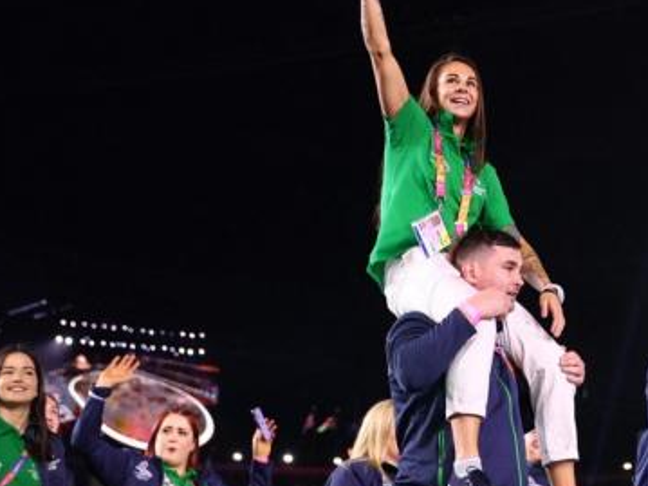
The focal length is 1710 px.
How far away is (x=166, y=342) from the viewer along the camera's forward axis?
3056 centimetres

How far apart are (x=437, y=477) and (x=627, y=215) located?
22.7 m

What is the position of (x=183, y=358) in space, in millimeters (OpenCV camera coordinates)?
(-2531, 2098, 31410)

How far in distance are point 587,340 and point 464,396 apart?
80.5 feet

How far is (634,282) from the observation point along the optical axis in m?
28.5

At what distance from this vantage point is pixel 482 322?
5.37 m

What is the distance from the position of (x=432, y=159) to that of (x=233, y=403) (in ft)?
87.7

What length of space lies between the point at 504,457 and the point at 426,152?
134 cm

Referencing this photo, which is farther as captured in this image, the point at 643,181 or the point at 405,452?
the point at 643,181

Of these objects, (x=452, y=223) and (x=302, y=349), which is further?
(x=302, y=349)

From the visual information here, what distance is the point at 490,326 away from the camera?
543cm

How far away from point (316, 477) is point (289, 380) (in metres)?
2.99

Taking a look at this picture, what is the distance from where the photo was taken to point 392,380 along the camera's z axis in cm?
564

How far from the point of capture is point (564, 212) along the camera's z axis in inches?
1082

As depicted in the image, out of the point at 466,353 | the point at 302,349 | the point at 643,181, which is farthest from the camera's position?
the point at 302,349

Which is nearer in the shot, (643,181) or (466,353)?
(466,353)

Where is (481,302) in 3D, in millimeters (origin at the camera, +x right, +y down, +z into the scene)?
(485, 183, 5300)

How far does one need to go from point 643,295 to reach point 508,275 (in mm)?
23563

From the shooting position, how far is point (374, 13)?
20.4 ft

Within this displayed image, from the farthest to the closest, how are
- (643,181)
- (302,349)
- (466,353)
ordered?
(302,349) > (643,181) > (466,353)

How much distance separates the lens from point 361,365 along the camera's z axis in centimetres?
3209

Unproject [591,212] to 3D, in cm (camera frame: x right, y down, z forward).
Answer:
(430, -51, 2747)

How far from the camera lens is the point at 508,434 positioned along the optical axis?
5.49m
